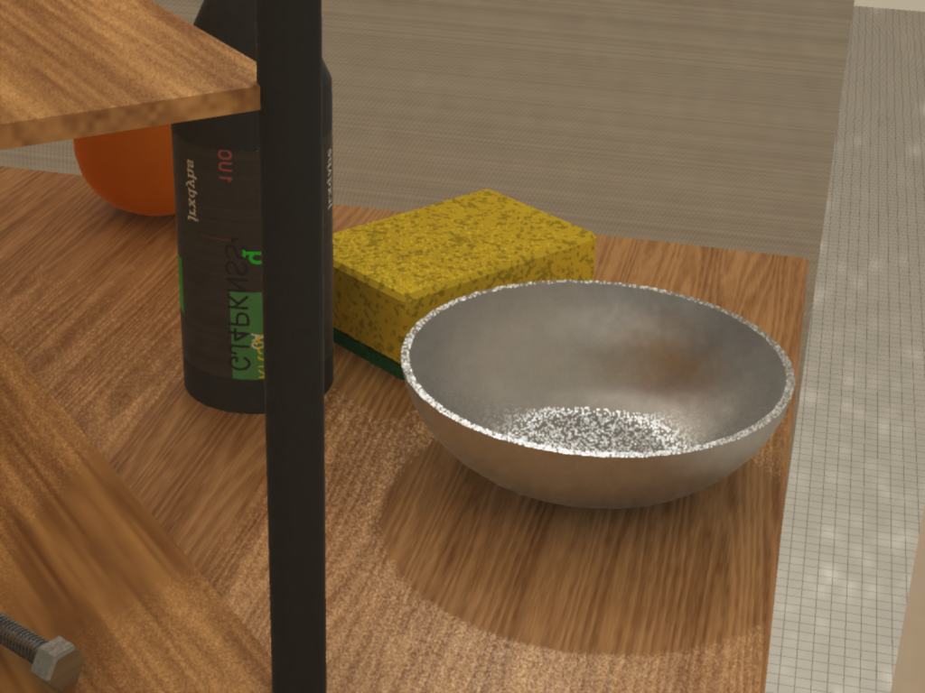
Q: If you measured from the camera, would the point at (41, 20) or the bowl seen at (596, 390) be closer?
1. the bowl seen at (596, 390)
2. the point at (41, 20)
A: 2
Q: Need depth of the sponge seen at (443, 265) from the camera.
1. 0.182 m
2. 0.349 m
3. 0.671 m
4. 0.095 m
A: 3
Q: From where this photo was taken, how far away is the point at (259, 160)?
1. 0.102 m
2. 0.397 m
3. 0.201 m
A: 2
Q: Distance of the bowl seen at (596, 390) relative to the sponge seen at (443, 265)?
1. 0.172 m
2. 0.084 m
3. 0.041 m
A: 2
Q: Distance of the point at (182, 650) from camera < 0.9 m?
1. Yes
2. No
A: 1
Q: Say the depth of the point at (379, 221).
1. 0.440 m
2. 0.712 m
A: 2
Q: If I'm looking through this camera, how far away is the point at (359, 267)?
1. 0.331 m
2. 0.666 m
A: 2
